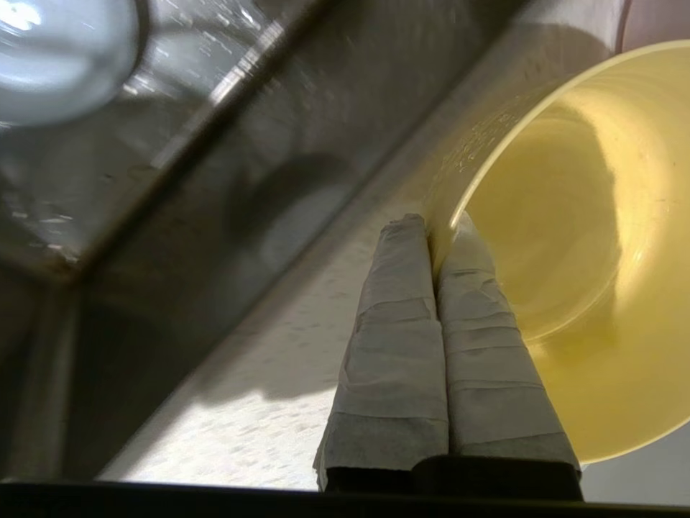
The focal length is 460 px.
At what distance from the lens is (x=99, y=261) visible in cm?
35.5

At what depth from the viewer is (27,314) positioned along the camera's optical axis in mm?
319

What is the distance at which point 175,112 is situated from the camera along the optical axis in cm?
34.6

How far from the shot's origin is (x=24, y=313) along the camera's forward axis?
31.8cm

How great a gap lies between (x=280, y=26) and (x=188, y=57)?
0.229 ft

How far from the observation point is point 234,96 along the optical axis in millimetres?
353

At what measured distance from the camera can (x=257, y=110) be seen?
346 mm

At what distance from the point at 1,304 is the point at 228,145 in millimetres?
179

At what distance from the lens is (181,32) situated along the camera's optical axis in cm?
32.5

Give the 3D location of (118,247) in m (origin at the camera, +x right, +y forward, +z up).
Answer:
(-0.166, 0.356, 0.008)

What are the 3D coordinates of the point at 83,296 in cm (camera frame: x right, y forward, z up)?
(-18.6, 34.6, -2.7)

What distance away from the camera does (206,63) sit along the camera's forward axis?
338 millimetres
